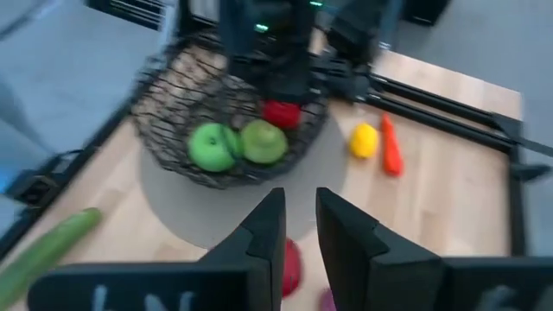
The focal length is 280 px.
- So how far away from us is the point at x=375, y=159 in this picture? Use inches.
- 20.7 inches
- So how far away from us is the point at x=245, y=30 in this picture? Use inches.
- 12.5 inches
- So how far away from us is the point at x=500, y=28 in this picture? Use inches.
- 88.2 inches
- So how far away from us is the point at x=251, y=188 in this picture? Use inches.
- 18.8 inches
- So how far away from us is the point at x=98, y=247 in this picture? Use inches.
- 16.2 inches
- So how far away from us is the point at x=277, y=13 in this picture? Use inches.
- 12.3 inches
